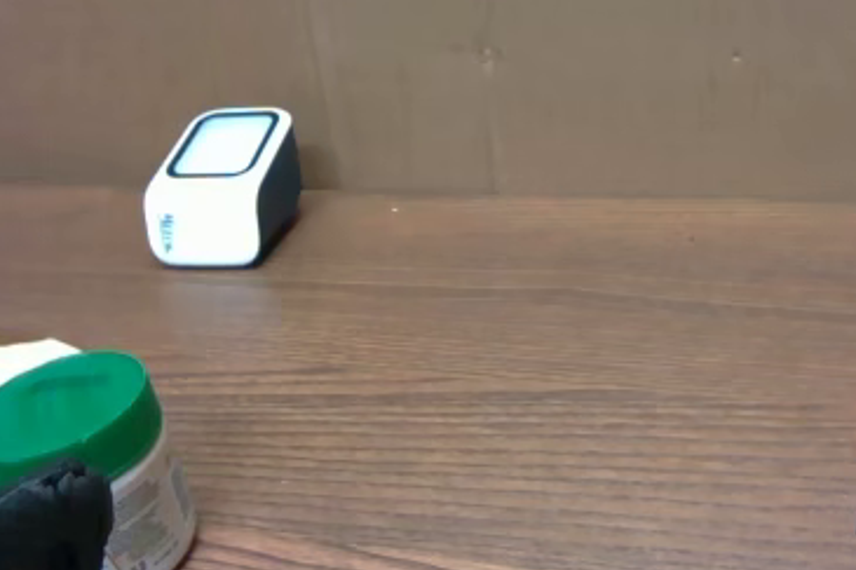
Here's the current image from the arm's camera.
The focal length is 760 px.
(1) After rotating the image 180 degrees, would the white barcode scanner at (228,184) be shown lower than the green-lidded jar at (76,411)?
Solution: yes
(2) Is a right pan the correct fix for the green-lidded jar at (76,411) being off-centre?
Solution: no
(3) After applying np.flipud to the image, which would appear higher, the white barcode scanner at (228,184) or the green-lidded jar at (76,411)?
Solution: the green-lidded jar
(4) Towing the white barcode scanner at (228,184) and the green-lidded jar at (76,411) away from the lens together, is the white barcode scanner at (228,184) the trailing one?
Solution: no
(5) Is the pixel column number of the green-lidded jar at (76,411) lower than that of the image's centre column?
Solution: yes
